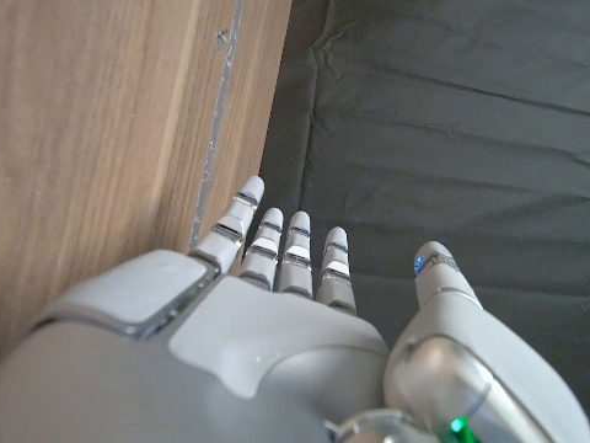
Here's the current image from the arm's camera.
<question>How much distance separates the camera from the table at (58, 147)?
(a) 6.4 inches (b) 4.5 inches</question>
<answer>(b) 4.5 inches</answer>
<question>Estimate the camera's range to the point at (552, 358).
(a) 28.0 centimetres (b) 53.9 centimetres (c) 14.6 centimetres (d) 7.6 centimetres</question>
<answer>(b) 53.9 centimetres</answer>
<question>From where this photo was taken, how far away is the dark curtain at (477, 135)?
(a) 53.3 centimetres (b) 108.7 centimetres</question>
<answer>(a) 53.3 centimetres</answer>
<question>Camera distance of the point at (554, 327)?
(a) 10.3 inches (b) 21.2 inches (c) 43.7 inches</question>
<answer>(b) 21.2 inches</answer>
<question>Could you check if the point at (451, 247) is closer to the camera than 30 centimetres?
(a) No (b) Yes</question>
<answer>(a) No</answer>
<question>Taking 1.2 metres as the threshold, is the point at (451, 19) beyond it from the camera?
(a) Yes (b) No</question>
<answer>(b) No</answer>
